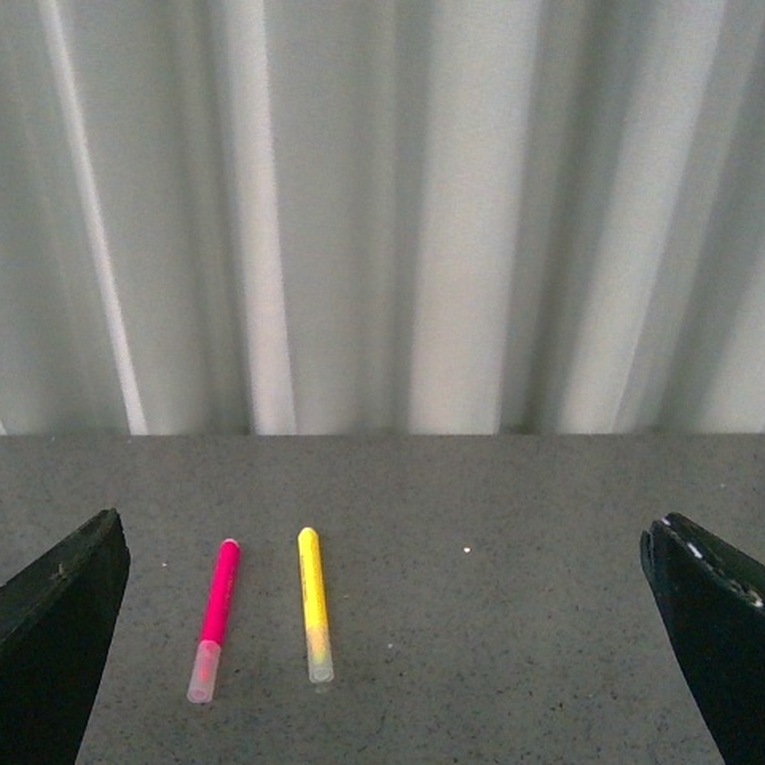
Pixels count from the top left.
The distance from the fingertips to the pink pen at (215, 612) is 371 mm.
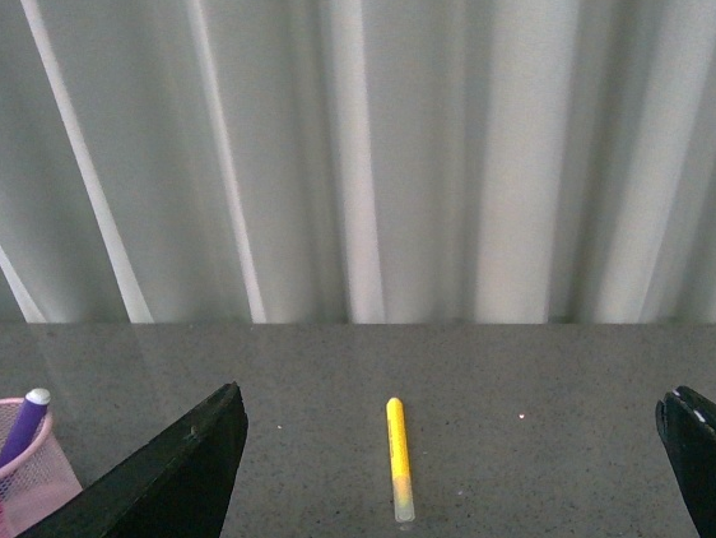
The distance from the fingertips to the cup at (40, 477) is 392 mm.
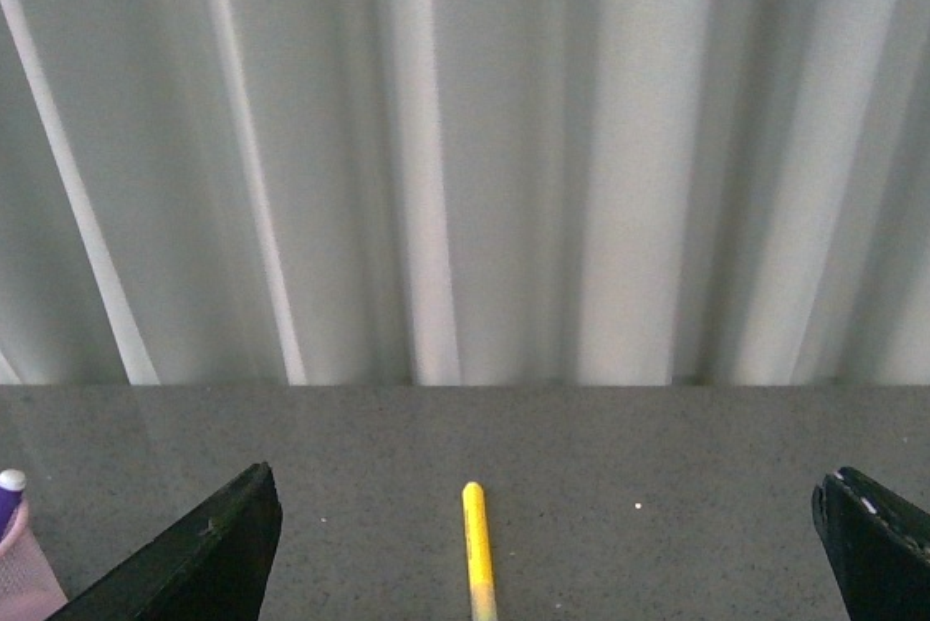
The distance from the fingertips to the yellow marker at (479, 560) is 366 mm.
